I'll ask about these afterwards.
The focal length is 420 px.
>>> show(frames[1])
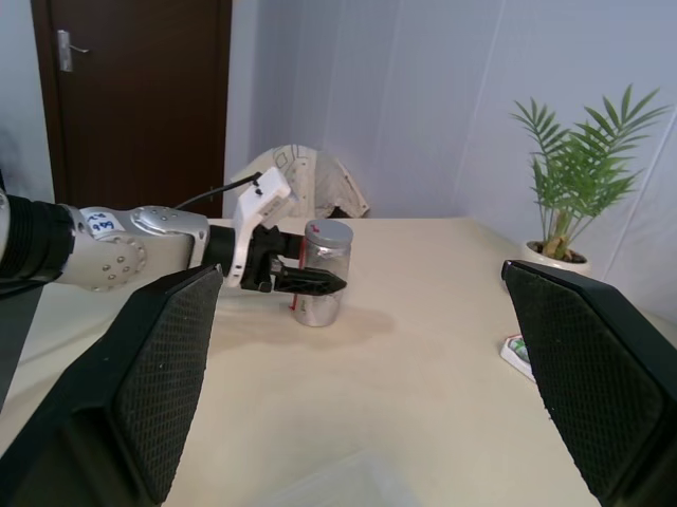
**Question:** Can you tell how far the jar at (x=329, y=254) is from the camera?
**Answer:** Close to 41.9 cm.

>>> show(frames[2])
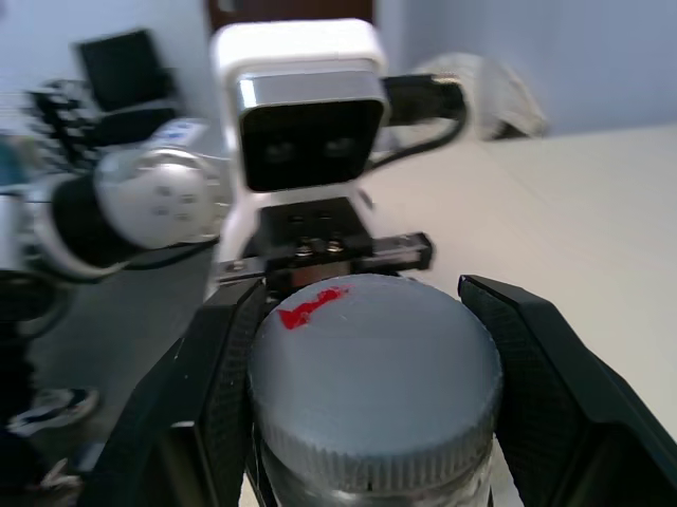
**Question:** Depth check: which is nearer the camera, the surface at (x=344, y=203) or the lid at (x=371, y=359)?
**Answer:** Looks like the lid at (x=371, y=359).

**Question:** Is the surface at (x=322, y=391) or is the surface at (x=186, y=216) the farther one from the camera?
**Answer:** Looks like the surface at (x=186, y=216).

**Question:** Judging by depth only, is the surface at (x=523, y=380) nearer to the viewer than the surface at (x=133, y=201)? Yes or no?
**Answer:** Yes.

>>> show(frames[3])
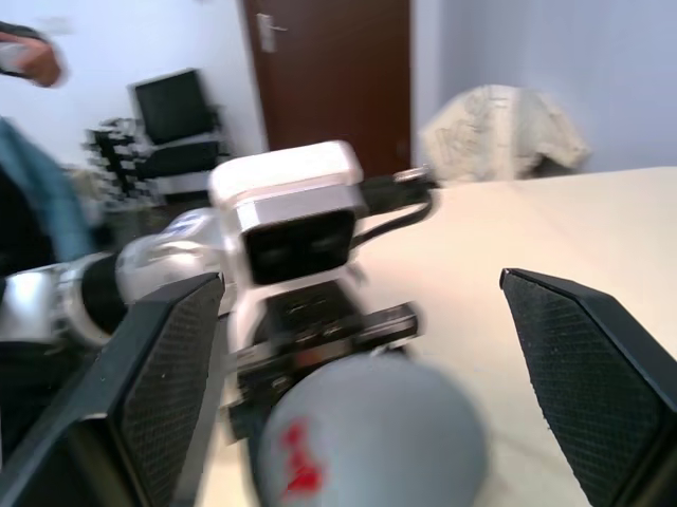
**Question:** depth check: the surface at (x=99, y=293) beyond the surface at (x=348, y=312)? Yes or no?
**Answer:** Yes.

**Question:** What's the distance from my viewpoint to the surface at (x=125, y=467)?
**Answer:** Looks like 5.7 cm.

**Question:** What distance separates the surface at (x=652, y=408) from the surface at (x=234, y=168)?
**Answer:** About 13.6 cm apart.

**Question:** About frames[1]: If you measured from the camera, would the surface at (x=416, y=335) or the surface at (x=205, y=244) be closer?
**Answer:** Should be the surface at (x=205, y=244).

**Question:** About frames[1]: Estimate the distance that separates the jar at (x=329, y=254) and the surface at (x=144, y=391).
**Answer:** About 35.7 cm apart.

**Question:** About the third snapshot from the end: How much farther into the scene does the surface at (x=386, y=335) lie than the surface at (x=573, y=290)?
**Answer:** The surface at (x=386, y=335) sits 39.6 cm further back.

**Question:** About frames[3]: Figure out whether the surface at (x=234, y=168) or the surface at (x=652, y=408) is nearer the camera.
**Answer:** the surface at (x=652, y=408)

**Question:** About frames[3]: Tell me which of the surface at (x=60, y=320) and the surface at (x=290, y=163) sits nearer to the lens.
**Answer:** The surface at (x=290, y=163), by the look of it.

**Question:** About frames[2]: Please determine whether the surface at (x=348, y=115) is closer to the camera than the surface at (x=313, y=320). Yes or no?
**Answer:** No.

